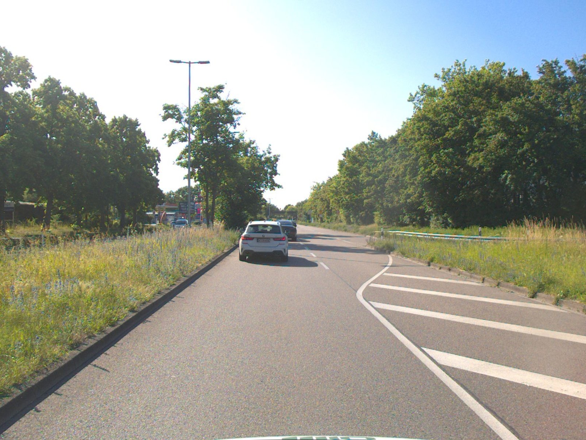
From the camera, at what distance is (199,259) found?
18.5 metres

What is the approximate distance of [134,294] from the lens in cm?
951

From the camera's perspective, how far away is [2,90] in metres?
50.2

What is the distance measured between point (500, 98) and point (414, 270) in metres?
36.6

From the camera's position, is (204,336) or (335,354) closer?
(335,354)

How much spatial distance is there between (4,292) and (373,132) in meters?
72.5

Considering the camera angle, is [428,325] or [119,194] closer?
[428,325]

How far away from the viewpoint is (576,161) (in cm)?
4125

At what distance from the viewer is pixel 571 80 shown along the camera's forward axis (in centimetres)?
4201

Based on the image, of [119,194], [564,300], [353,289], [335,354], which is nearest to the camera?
[335,354]

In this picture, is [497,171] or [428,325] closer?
[428,325]

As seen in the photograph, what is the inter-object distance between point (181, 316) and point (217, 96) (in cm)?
3457

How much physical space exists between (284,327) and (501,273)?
819cm

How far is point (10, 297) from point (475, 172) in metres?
43.5

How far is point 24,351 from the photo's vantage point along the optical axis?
18.8 feet

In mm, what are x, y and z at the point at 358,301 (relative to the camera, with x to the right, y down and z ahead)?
(1241, 1481, 11260)

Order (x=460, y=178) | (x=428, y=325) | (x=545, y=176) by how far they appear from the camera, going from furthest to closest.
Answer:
(x=460, y=178) > (x=545, y=176) > (x=428, y=325)

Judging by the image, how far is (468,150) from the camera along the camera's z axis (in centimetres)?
4809

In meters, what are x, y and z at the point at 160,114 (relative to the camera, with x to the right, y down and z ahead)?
(-9.46, -7.17, 42.44)

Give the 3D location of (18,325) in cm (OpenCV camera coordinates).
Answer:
(-320, 117, 692)

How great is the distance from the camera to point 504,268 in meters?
15.5

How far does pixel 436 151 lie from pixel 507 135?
10.4 metres

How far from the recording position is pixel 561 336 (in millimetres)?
8004
